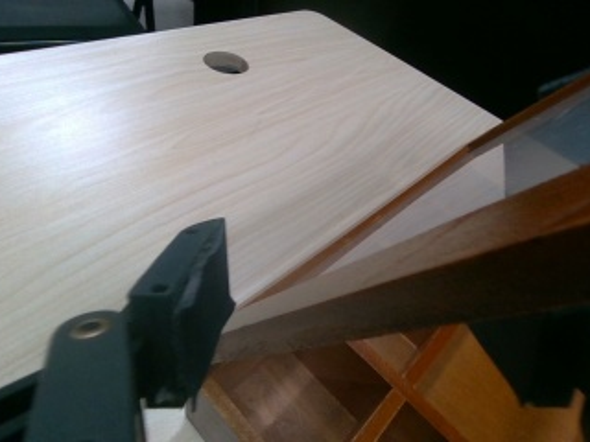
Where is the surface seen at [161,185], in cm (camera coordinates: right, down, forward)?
(-9.8, -2.6, 29.7)

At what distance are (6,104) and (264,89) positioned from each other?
0.23 metres

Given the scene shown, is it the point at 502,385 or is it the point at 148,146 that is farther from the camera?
the point at 148,146

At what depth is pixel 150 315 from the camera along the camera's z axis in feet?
0.23

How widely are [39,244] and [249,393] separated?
154mm

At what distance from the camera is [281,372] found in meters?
0.22

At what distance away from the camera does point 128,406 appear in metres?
0.05

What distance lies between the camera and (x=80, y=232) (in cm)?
25.4

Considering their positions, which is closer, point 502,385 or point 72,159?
point 502,385

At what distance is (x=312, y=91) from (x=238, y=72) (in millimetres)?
85

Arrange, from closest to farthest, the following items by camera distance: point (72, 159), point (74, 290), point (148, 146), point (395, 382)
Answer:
point (395, 382) < point (74, 290) < point (72, 159) < point (148, 146)

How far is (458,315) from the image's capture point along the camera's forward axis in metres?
0.06

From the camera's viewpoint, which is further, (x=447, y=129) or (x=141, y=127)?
(x=447, y=129)

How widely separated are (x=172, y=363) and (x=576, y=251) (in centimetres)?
6.2

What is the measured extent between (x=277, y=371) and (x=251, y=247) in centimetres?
8.8

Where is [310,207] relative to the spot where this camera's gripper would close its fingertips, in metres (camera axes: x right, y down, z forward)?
(0.000, -0.019, 0.205)

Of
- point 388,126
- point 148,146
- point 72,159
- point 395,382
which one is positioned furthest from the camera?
point 388,126

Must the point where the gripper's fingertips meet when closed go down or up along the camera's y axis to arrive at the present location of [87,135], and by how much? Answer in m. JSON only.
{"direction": "up", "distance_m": 0.074}

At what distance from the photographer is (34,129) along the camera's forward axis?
30.5cm

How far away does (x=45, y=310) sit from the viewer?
217mm

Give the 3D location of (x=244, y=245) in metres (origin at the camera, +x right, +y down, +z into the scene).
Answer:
(-0.035, 0.017, 0.277)

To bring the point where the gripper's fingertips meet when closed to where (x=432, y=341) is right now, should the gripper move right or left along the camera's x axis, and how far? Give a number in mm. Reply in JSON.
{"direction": "right", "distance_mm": 75}

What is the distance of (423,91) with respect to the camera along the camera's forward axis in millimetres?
517

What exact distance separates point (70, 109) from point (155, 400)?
0.33m

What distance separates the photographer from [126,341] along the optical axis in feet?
0.20

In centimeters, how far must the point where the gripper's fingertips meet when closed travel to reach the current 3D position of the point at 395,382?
9.6

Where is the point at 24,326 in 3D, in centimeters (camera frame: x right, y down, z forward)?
(-14.0, 5.5, 20.9)
